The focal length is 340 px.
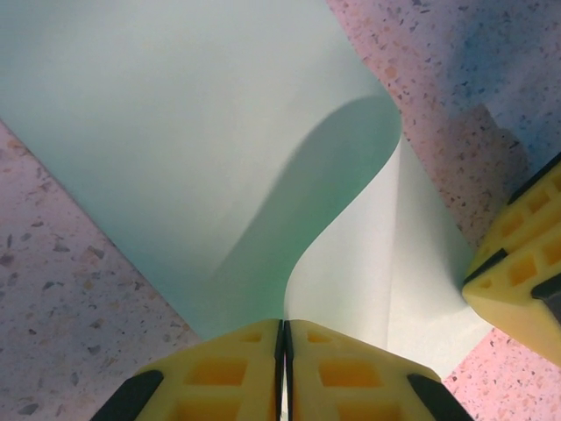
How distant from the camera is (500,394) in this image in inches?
5.63

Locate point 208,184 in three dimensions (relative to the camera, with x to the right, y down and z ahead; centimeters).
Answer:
(-2.1, -0.7, 10.1)

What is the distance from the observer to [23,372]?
0.090m

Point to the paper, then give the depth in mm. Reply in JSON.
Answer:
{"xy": [157, 131], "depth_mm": 96}

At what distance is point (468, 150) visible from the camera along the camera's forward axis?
5.10 inches

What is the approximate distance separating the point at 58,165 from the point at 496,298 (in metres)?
0.135

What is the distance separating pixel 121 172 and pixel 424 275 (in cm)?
10.9

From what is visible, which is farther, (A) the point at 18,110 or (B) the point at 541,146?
(B) the point at 541,146

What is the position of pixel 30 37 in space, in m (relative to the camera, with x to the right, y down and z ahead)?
(-0.063, -0.044, 0.085)

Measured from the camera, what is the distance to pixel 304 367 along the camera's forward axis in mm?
64

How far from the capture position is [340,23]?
0.362ft

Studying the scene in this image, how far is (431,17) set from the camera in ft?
0.396

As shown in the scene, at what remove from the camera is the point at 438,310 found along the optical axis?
13.0cm

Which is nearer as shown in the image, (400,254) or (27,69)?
(27,69)

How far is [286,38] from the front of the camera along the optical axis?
0.345 feet

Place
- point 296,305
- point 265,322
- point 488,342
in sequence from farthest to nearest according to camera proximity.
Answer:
point 488,342, point 296,305, point 265,322

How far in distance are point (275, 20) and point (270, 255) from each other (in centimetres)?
7.3

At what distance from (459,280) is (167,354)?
0.109 metres
